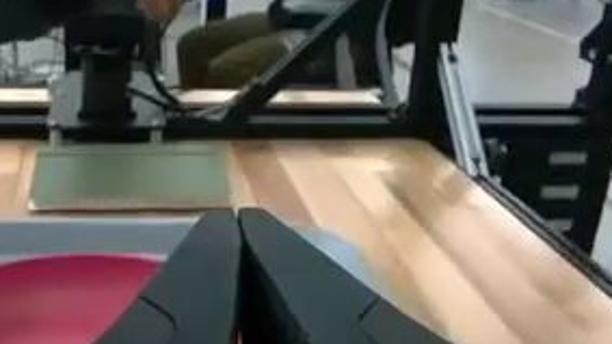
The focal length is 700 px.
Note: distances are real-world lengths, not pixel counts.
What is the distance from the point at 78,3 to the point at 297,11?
1.784 metres

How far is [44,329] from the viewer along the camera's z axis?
0.417m

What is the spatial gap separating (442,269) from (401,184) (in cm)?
15.8

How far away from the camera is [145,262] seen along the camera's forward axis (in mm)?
454

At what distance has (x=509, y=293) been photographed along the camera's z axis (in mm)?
544

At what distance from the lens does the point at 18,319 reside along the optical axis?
418 millimetres

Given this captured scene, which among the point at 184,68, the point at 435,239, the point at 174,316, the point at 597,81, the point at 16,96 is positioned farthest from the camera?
the point at 184,68

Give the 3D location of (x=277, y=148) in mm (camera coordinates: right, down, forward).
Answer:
(-33, -26, 767)

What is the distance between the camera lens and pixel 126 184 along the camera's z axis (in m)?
0.636

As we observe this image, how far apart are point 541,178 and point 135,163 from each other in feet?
1.593

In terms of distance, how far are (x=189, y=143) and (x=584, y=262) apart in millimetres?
381

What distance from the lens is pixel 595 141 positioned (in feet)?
2.900

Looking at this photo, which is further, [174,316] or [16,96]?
[16,96]

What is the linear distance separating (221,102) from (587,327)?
429 millimetres

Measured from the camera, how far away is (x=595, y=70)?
88.7cm

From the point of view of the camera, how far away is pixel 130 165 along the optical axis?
67.8 centimetres

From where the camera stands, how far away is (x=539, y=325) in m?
0.510

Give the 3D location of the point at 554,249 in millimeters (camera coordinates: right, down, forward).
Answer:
(196, 61, 617)

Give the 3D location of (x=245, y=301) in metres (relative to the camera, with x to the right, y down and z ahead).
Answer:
(-0.008, 0.016, 0.086)

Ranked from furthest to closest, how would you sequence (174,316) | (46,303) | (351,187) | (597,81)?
(597,81) → (351,187) → (46,303) → (174,316)

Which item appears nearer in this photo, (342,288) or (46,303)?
(342,288)

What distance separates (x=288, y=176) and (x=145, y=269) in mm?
269

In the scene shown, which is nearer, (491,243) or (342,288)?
(342,288)
